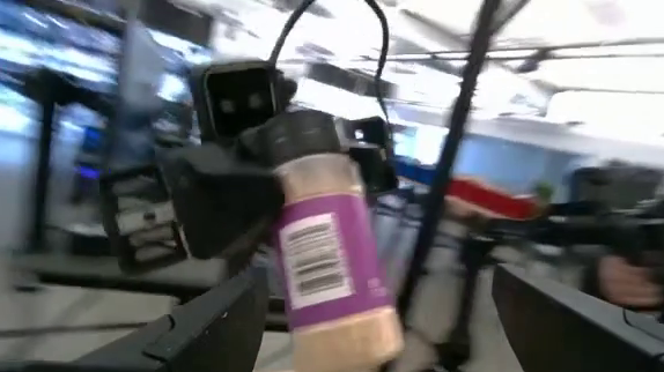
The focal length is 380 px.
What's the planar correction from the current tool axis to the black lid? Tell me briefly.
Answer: 3.0 centimeters to the left and 3.1 centimeters up, roughly.
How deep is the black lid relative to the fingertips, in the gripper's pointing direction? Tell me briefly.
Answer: Estimated 6.9 centimeters.
